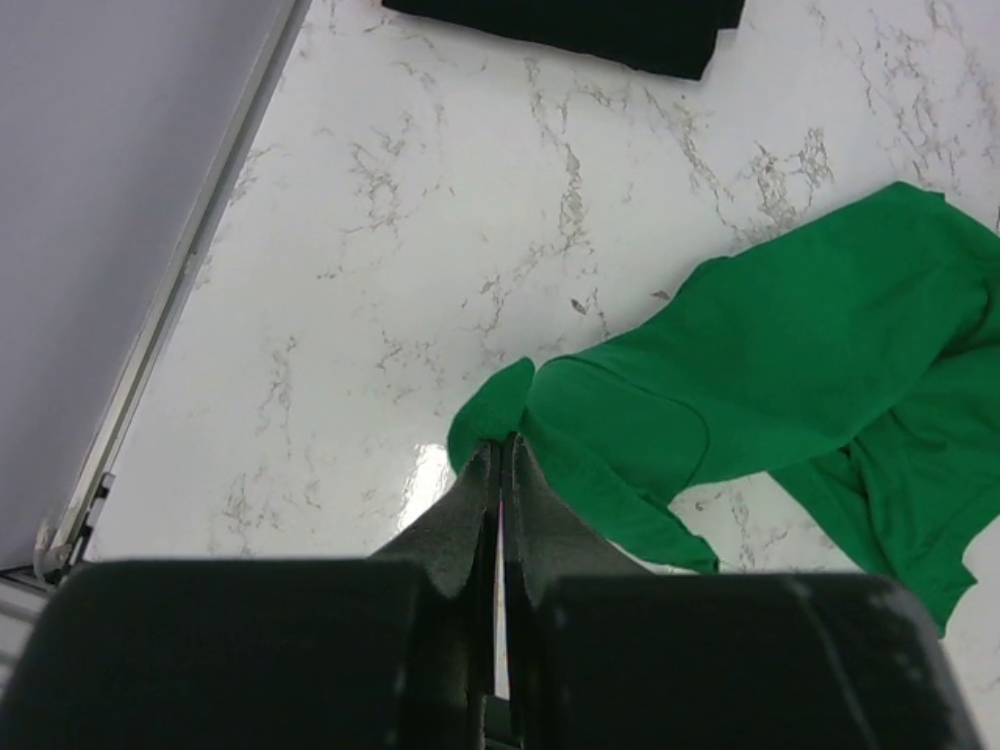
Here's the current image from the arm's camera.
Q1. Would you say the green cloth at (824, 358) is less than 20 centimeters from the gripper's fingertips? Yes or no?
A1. no

